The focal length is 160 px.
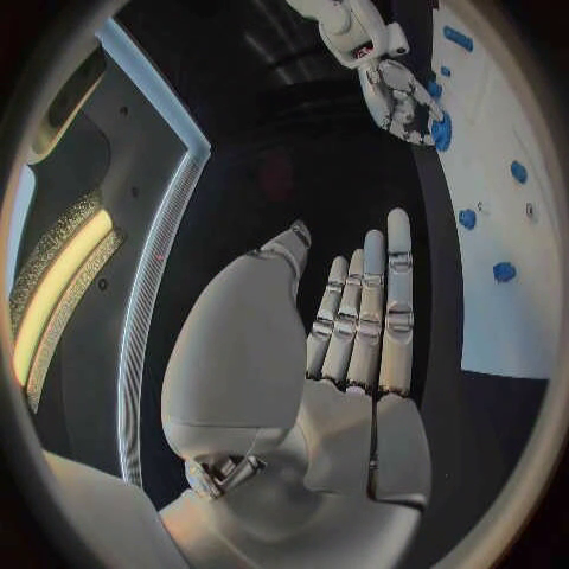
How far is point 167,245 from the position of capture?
3.437ft

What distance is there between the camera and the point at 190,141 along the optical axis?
3.573 feet

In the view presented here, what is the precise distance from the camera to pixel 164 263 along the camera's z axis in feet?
3.376

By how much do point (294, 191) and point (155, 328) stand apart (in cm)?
116.8

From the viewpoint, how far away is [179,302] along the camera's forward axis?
85.5cm

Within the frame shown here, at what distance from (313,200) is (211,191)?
0.819 m

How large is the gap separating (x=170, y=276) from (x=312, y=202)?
3.367 feet

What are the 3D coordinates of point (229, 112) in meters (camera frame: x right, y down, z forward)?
(-0.511, -1.205, 1.034)

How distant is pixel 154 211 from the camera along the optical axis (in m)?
0.964

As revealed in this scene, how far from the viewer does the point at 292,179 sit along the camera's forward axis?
785 millimetres

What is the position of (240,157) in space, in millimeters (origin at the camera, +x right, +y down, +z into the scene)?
(-366, -781, 1052)

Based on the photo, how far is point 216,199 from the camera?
99.1 cm

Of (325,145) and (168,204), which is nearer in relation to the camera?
(325,145)

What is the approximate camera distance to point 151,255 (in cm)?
95.6

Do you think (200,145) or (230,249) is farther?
(200,145)

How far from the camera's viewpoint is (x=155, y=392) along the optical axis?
29.49 inches

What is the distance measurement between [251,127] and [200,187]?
626mm

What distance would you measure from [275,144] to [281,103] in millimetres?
420

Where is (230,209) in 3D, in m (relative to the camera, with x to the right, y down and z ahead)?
(-0.348, -0.366, 0.899)

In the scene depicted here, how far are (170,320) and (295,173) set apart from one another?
1.035 meters
